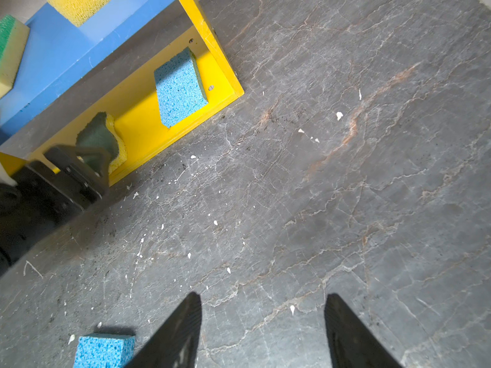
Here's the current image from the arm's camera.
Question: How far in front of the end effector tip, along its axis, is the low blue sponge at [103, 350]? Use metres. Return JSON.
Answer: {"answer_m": 0.070}

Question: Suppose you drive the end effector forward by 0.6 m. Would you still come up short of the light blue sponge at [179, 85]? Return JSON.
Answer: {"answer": false}

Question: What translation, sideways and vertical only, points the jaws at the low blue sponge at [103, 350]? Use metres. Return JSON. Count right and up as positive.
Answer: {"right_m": -0.191, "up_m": -0.183}

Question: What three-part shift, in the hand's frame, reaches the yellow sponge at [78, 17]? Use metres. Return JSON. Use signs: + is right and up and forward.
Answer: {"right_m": -0.196, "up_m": 0.138, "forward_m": 0.200}

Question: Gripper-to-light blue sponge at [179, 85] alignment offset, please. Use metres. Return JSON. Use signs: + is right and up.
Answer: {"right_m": -0.139, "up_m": 0.074}

